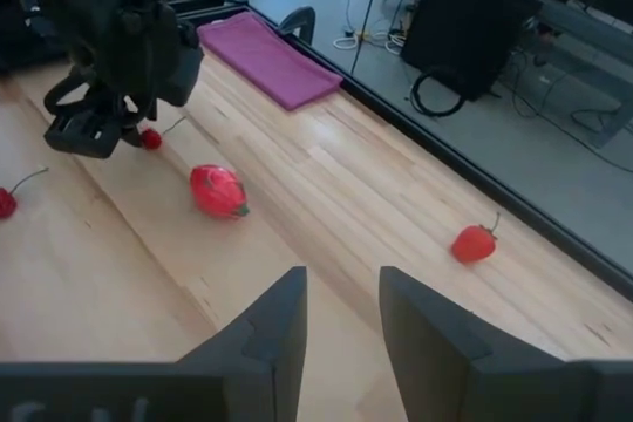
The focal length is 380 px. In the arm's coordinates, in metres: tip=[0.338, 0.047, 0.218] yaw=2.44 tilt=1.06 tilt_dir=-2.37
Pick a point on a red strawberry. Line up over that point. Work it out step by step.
Red strawberry: at (472, 246)
Spot straight below the gripper: below the picture
Offset right in the picture ≈ 0.208 m
Offset up in the picture ≈ 0.185 m
Picture right, in the arm's axes = (cos(yaw), sin(yaw)) = (cos(2.44), sin(2.44)) = (-0.764, 0.645)
Picture up, in the arm's axes = (-sin(yaw), cos(yaw)) = (-0.645, -0.764)
Move = offset right × picture right + offset up × picture up = 0.208 × (-0.764, 0.645) + 0.185 × (-0.645, -0.764) = (-0.278, -0.007) m
New position = tip + move = (0.338, 0.047) + (-0.278, -0.007) = (0.060, 0.040) m
Length of the move = √((-0.278)² + (-0.007)²) = 0.278 m
Lined up before the move (within 0.02 m)? 0.278 ≥ 0.02, so no
